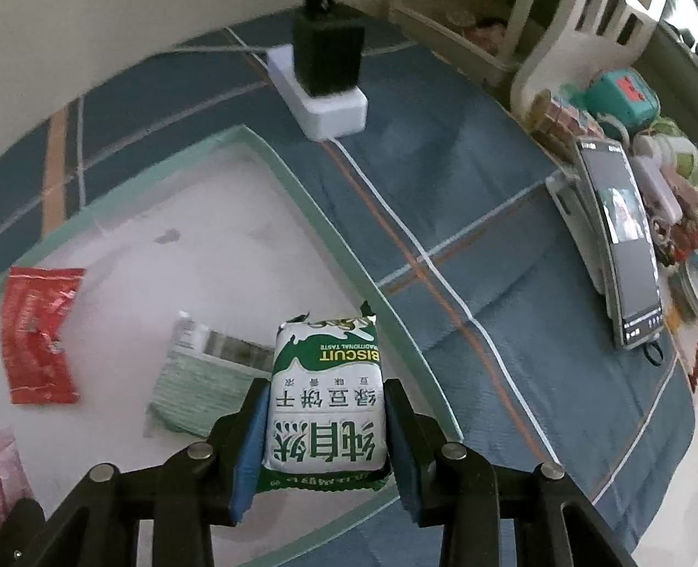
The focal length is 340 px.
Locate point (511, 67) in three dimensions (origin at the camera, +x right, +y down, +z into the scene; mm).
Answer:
(207, -269, 319)

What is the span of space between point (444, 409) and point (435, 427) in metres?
0.066

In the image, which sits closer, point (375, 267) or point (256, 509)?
point (256, 509)

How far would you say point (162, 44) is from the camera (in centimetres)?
29.0

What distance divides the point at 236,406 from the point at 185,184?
15.8 cm

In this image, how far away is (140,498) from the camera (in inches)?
2.18

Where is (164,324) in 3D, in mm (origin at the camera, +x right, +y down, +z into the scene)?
(-108, 24, 175)

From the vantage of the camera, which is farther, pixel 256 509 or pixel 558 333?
pixel 558 333

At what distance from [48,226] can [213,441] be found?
0.858ft

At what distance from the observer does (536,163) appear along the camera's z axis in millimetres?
258

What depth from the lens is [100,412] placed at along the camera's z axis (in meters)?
0.149

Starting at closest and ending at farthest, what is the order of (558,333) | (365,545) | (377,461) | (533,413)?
(377,461)
(365,545)
(533,413)
(558,333)

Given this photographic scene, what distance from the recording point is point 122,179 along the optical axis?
0.216 meters

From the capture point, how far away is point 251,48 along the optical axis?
0.951 feet

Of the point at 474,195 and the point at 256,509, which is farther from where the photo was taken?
the point at 474,195

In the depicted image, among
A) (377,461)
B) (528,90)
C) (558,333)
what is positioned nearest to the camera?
(377,461)

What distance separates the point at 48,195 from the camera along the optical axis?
0.676ft

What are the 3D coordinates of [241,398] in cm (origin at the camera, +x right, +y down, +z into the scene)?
(-4.8, 5.2, 13.9)

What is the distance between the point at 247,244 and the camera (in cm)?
19.9

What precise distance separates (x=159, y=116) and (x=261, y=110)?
10.0 centimetres

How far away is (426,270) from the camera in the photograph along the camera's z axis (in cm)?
20.3

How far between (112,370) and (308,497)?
0.135m

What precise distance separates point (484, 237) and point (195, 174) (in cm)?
20.3
